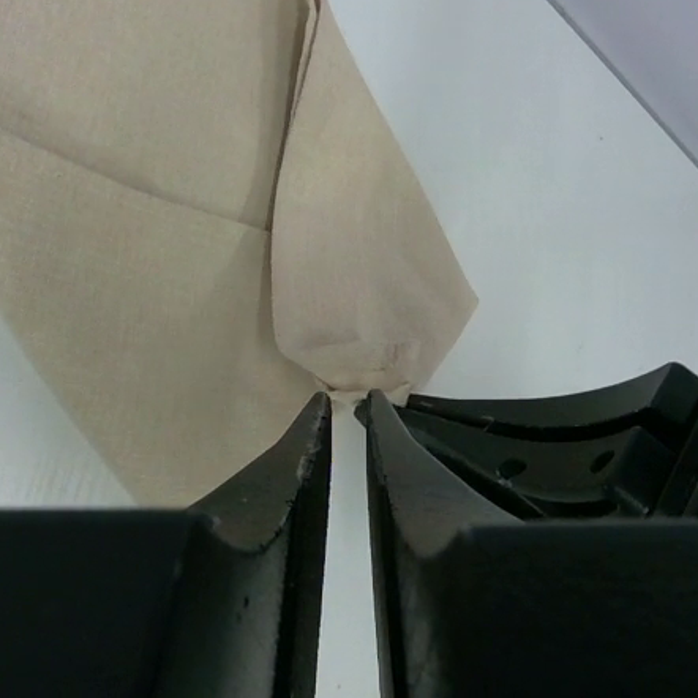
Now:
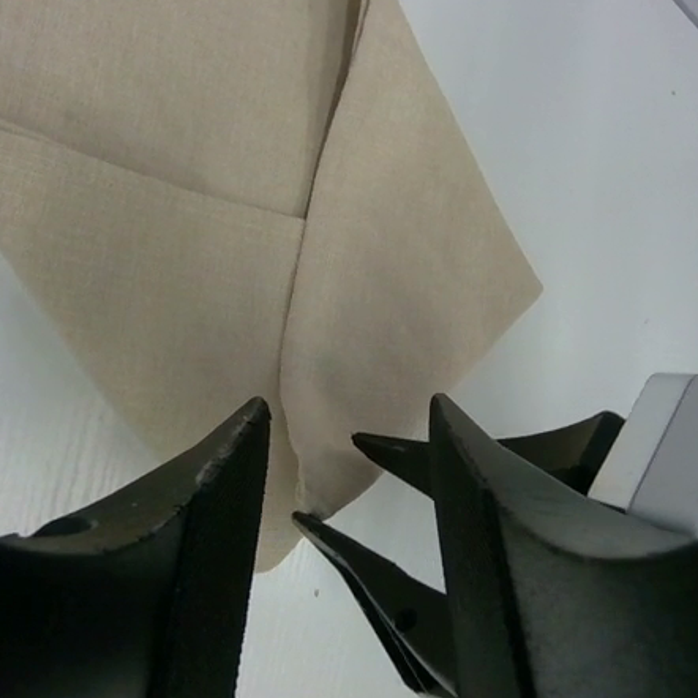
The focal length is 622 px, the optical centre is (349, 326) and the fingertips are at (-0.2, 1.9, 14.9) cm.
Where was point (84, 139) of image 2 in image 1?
[36, 137]
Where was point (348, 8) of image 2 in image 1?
[294, 38]
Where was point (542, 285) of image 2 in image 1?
[478, 297]
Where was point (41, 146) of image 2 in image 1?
out of view
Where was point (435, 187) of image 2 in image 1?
[387, 198]
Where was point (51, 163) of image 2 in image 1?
[1, 150]
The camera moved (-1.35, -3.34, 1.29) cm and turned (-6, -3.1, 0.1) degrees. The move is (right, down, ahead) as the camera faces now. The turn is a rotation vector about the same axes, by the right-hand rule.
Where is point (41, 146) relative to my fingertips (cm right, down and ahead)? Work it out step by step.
In image 1: out of view, so can't triangulate
Depth: about 22.7 cm
Right of the camera: about -11.4 cm
Down from the camera: about -6.7 cm
Offset = (right, down, depth) - fingertips = (-11.4, -6.7, 22.7) - (-0.2, 1.9, 14.9) = (-11.2, -8.6, 7.8) cm
Would closing now pinch that exact spot? no
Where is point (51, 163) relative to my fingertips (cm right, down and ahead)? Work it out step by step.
In image 1: (1, 150)
Lens distortion: small
Corrected for the turn = (1, 150) rotated by (6, 3.1, -0.1) degrees = (32, 84)
Shift in y = 84 - 163 = -79 px
Pixels from centre = 84 - 326 = -242 px
Depth = (focal length * move down - pixels from centre * move ahead) / shift = (622 * (-3.34) - (-242) * 1.29) / (-79) = (-2077.48 - (-312.18)) / (-79) = -1765.3 / (-79) = 22.3 cm
Right of the camera: about -10.9 cm
Down from the camera: about -5.9 cm
Offset = (right, down, depth) - fingertips = (-10.9, -5.9, 22.3) - (-0.2, 1.9, 14.9) = (-10.7, -7.8, 7.4) cm
Would closing now pinch that exact spot? no
